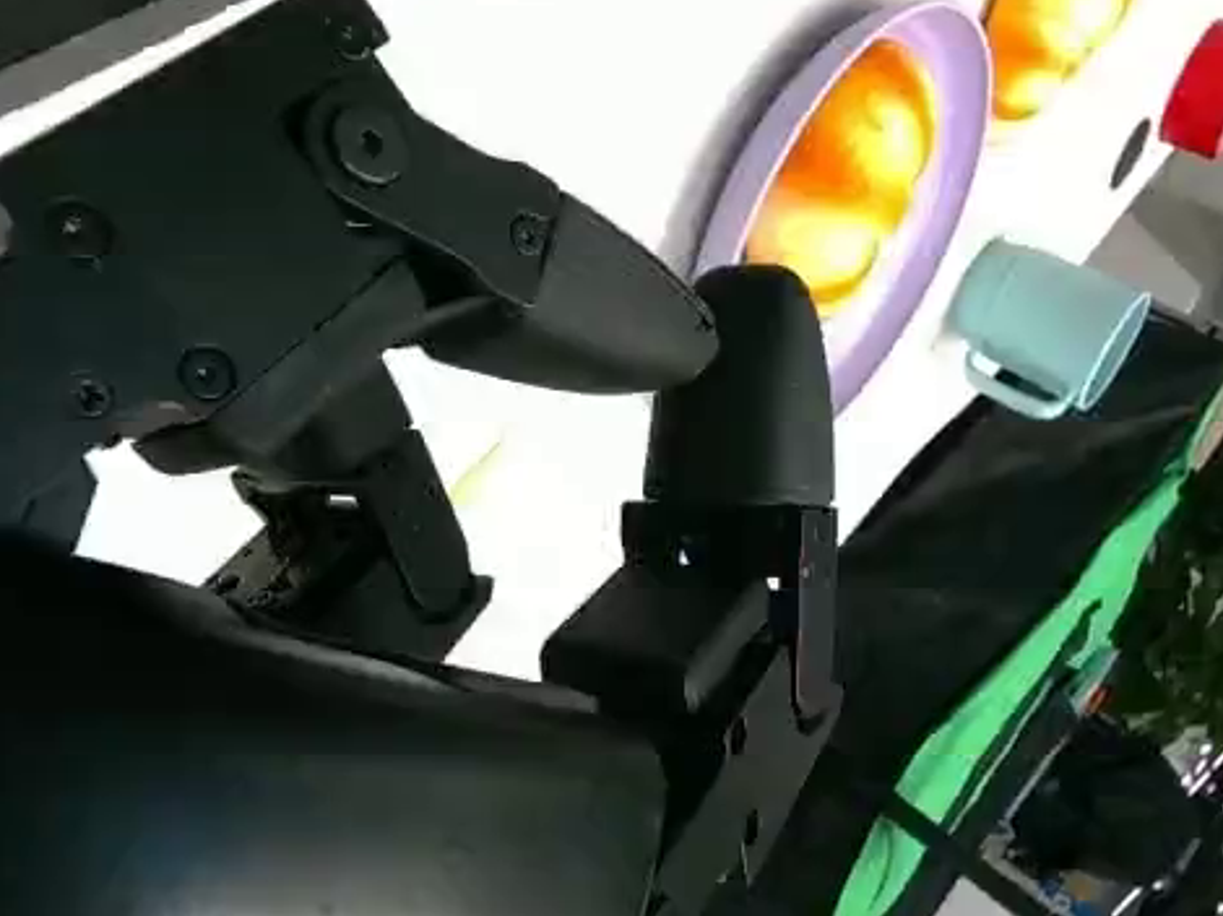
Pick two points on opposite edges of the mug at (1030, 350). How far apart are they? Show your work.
Physical size ≈ 9.1 cm
Opposite edges: (1005, 405), (1071, 264)
Size in pixels = √((1071 - 1005)² + (405 - 264)²) = 156 px
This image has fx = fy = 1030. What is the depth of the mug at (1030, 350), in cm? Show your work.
Depth = focal length × physical size / size in pixels = 1030 × 9.1 / 156 = 60.1 cm
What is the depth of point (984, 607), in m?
1.05
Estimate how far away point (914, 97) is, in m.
0.35
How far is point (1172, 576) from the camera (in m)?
4.13
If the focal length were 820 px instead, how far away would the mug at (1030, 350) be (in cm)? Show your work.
Depth = focal length × physical size / size in pixels = 820 × 9.1 / 156 = 47.8 cm
